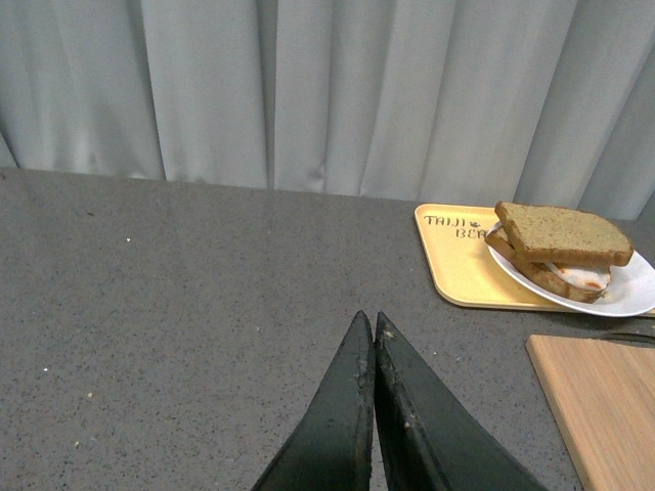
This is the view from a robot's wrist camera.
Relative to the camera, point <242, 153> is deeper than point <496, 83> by 0.088 m.
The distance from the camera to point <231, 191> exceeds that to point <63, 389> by 0.328 m.
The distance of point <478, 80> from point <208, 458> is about 0.565 m.
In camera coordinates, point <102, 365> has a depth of 0.380 m.
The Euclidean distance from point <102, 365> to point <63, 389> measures 0.035 m.
